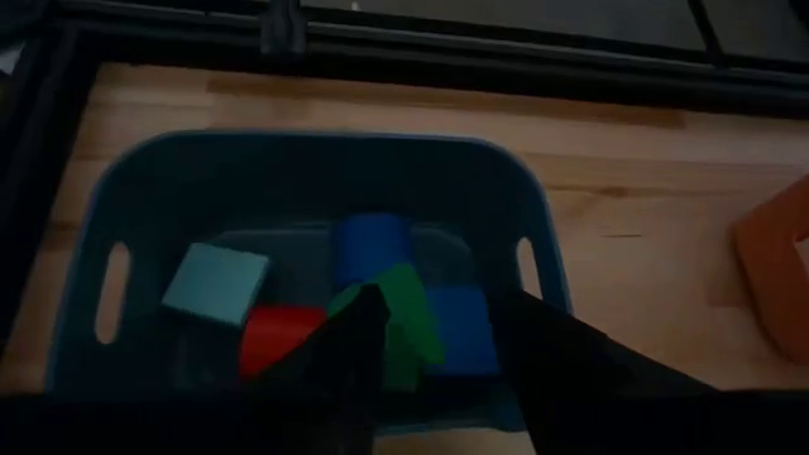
I'm curious how wide the light blue cube seen at (216, 285) is. (Unit: cm)
Answer: 3.3 cm
How far does the red block seen at (274, 335) lie from the point of view of this shot, in cm?
Answer: 15.4 cm
From the red block seen at (274, 335), how far is the teal bin seen at (316, 144), in cm?
Answer: 7.3 cm
How far into the scene is the teal bin seen at (316, 144), counting from the camera, in cm?
Answer: 15.2 cm
